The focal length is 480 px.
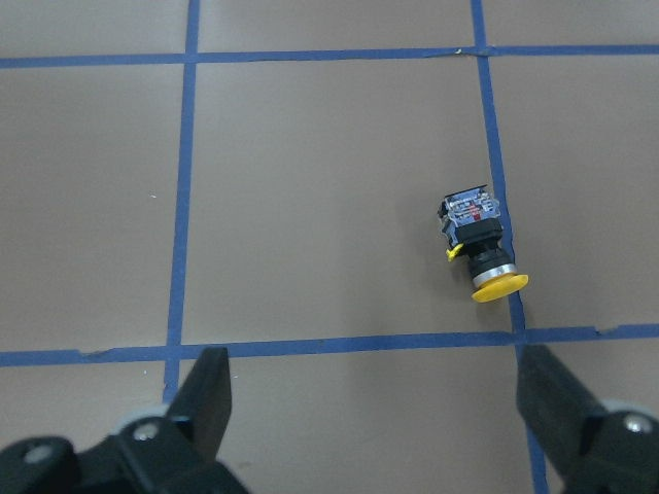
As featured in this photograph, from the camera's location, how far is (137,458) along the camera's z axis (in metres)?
0.09

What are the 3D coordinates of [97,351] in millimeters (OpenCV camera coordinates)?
(-157, 69, 315)

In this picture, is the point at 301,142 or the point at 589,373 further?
the point at 301,142

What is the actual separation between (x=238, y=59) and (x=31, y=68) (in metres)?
0.16

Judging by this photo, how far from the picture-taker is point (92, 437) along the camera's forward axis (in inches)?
11.78

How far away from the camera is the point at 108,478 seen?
9.3 cm

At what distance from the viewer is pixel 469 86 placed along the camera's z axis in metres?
0.38

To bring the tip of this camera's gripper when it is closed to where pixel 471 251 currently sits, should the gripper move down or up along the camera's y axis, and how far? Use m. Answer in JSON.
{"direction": "up", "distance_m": 0.035}

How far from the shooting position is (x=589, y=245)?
0.34 meters

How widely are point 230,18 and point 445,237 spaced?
24.9 cm

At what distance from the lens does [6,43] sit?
38.4cm

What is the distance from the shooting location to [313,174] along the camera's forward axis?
1.158 ft

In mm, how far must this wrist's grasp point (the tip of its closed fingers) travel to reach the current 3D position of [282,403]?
166

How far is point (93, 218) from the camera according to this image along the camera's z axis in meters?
0.34

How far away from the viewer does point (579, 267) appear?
1.100 feet

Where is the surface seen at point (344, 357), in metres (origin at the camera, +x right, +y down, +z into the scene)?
(0.004, 0.073, 0.315)

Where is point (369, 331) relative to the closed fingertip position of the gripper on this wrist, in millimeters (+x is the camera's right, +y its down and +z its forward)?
(9, 19, 161)

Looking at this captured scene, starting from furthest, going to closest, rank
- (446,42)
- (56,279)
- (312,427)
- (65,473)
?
(446,42)
(56,279)
(312,427)
(65,473)

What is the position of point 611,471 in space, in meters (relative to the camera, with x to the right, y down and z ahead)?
(0.046, 0.038, 0.080)

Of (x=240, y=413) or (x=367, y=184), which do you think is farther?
(x=367, y=184)

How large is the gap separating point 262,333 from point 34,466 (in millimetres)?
230

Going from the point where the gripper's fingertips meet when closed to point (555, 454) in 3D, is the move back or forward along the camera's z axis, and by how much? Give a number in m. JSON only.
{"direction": "back", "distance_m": 0.041}

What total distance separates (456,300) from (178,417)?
0.812ft

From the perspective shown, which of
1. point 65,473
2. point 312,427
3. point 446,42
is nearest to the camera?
point 65,473

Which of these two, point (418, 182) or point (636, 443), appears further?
point (418, 182)

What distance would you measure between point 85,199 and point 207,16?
0.18 metres
